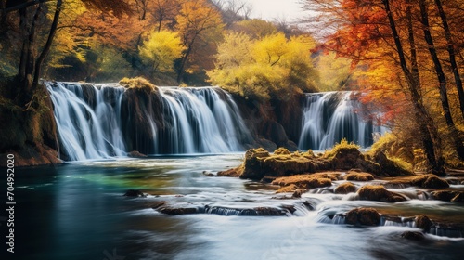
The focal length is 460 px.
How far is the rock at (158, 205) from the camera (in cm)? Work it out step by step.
Edges: (151, 206), (166, 204)
Physical size ~ 33.4 cm
Size in pixels = sqrt((166 - 151)**2 + (206 - 204)**2) = 15 px
Depth = focal length * physical size / size in pixels = 460 * 33.4 / 15 = 1024.3 cm
